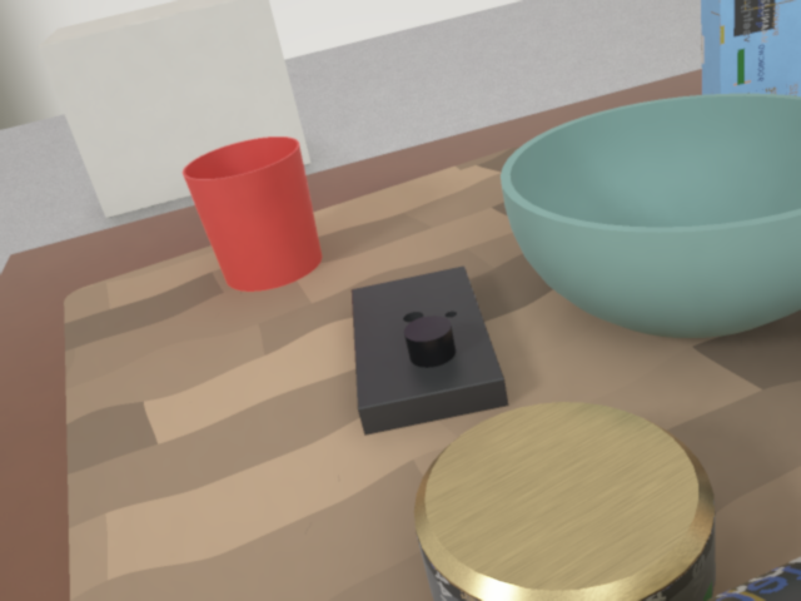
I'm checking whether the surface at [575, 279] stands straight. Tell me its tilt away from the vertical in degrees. 17
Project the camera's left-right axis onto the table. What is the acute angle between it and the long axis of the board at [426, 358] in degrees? 85
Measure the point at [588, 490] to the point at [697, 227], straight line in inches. 4.0
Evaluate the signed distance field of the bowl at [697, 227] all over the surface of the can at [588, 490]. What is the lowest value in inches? 2.0
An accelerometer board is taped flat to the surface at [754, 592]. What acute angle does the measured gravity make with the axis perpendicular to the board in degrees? 33
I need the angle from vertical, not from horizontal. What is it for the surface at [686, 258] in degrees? 4
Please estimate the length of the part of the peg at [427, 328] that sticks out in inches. 0.5
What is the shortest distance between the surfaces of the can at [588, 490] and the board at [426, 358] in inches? 1.8
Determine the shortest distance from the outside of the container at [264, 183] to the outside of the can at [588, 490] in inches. 8.6
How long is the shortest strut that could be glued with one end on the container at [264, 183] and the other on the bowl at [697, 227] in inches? 5.3
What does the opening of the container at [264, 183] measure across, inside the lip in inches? 2.6
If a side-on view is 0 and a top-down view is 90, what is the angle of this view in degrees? 28
